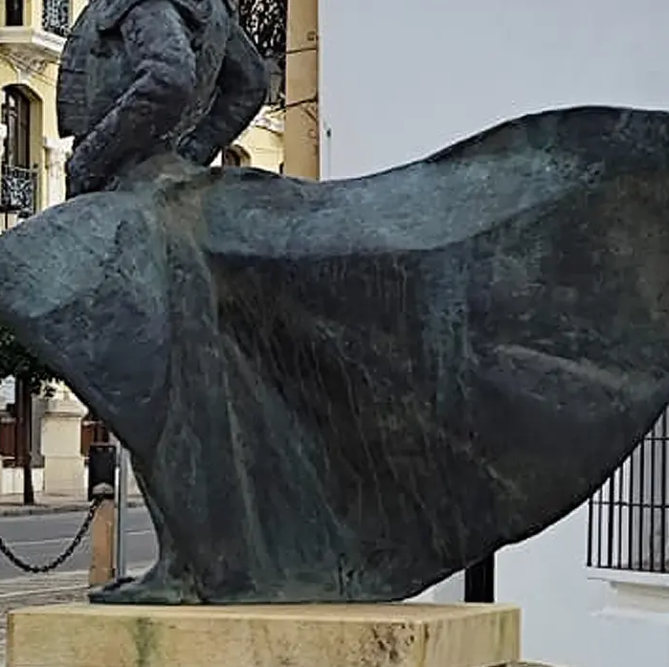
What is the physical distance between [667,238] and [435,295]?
1.84ft

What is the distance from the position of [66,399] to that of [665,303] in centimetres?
4412

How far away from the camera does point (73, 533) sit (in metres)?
35.1

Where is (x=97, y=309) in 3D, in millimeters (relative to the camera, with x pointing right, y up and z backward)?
(-540, 54, -6198)

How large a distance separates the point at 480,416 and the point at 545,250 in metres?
0.42

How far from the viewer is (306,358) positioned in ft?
21.2

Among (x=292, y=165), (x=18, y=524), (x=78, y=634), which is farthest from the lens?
(x=18, y=524)

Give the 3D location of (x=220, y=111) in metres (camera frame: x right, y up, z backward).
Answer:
(-0.29, 0.56, -6.94)

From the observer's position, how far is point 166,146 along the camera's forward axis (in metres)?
6.51

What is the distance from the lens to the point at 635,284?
6416mm

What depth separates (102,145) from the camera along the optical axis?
6.47 metres

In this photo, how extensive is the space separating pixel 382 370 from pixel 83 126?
0.98 metres

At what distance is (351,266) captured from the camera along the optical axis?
642cm

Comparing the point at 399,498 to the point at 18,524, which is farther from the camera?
the point at 18,524

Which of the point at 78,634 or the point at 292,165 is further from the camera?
the point at 292,165

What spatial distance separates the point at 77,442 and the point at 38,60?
7.25 metres

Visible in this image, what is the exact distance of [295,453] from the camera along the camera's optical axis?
21.2 feet

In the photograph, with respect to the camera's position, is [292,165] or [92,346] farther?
[292,165]

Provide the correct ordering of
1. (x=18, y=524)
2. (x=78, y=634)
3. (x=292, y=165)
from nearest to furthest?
(x=78, y=634)
(x=292, y=165)
(x=18, y=524)

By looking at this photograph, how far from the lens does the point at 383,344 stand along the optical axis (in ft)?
21.1

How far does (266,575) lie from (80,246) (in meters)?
0.88

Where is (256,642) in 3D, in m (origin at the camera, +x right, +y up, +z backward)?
(-0.17, -0.67, -5.93)

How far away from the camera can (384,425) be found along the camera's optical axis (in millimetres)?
6425
